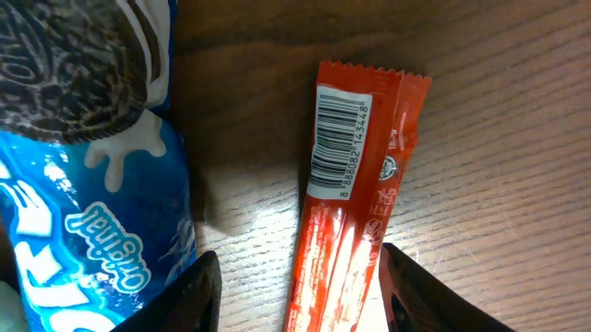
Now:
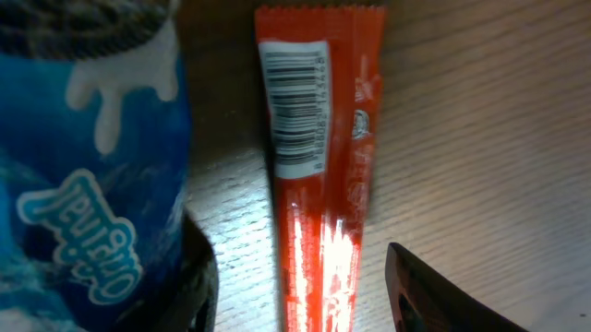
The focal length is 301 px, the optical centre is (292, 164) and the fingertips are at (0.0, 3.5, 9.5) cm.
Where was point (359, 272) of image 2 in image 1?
[363, 304]
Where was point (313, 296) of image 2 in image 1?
[315, 310]
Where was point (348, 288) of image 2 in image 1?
[350, 316]
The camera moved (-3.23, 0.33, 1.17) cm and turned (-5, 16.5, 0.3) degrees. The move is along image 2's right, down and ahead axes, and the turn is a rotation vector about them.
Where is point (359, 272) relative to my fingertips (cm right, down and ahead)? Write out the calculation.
Match in image 1: (363, 304)
Lens distortion: small
Without the rotation = (363, 304) rotated by (5, -16.5, -0.3) degrees = (275, 270)
Shift in x = 275 − 359 = -84 px
Pixels from centre = 275 − 292 = -17 px
Depth = (focal length × move right − pixels from centre × move ahead) ÷ shift = (301 × (-3.23) − (-17) × 1.17) ÷ (-84) = (-972.23 − (-19.89)) ÷ (-84) = -952.34 ÷ (-84) = 11.3 cm
Right of the camera = (x − centre x) × depth ÷ focal length = (359 − 292) × 11.3 ÷ 301 = 2.5 cm
Down from the camera = (y − centre y) × depth ÷ focal length = (272 − 164) × 11.3 ÷ 301 = 4.1 cm
From the fingertips = (right, down, depth) − fingertips = (2.5, 4.1, 11.3) − (0.0, 3.5, 9.5) = (2.5, 0.6, 1.8) cm
Would closing now pinch that exact spot? maybe
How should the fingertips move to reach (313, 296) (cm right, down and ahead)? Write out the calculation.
Match in image 1: (315, 310)
Lens distortion: small
Without the rotation = (315, 310) rotated by (5, -16.5, -0.3) degrees = (229, 281)
Shift in x = 229 − 313 = -84 px
Pixels from centre = 229 − 292 = -63 px
Depth = (focal length × move right − pixels from centre × move ahead) ÷ shift = (301 × (-3.23) − (-63) × 1.17) ÷ (-84) = (-972.23 − (-73.71)) ÷ (-84) = -898.52 ÷ (-84) = 10.7 cm
Right of the camera = (x − centre x) × depth ÷ focal length = (313 − 292) × 10.7 ÷ 301 = 0.7 cm
Down from the camera = (y − centre y) × depth ÷ focal length = (296 − 164) × 10.7 ÷ 301 = 4.7 cm
From the fingertips = (right, down, depth) − fingertips = (0.7, 4.7, 10.7) − (0.0, 3.5, 9.5) = (0.7, 1.2, 1.2) cm
Would closing now pinch that exact spot? maybe
